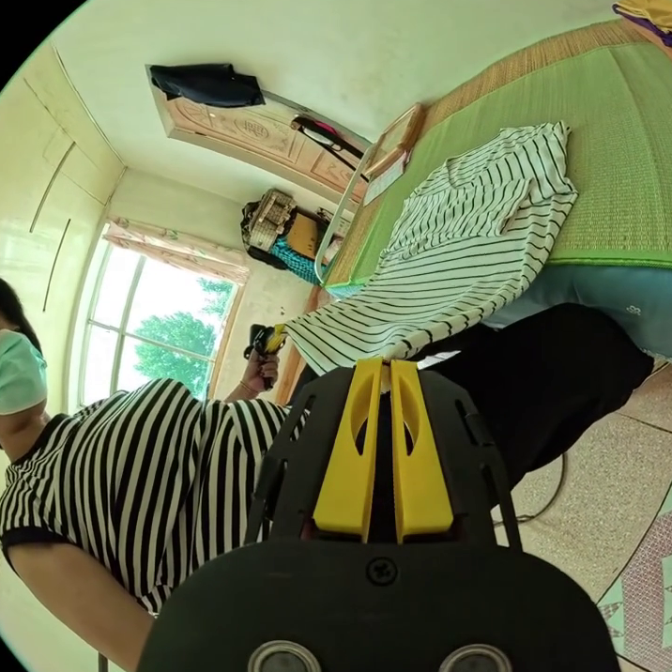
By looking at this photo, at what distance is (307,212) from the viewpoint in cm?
258.7

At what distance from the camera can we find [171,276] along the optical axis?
2720 mm

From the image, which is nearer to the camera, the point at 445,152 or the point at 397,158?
the point at 445,152

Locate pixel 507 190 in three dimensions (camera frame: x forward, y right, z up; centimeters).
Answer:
(37.9, 29.7, 28.1)

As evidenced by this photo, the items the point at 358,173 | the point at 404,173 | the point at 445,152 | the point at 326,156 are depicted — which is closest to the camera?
the point at 445,152

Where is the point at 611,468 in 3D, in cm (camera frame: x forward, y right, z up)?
(36.9, 70.1, -32.8)

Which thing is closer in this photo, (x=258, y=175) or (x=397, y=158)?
(x=397, y=158)

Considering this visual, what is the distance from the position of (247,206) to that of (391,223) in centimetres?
217.7

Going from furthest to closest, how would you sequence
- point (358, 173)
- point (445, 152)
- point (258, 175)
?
point (258, 175) > point (358, 173) > point (445, 152)

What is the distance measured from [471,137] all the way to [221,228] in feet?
9.317

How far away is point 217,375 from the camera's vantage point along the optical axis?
9.816ft

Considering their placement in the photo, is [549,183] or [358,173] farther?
[358,173]

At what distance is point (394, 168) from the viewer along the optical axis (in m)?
0.978

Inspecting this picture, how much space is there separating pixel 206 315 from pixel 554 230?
323.1 cm

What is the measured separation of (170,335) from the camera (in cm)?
285.4

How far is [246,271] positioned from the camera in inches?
114.29

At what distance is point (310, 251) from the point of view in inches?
102.66

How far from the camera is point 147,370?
110.42 inches

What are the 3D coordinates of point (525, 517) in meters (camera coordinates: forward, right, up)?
(0.533, 0.557, -0.546)

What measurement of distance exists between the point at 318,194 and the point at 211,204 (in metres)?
1.382

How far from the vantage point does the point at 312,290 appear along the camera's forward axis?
10.554ft

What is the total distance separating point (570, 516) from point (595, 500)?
8.9 centimetres

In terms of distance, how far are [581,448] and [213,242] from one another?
3.378 meters
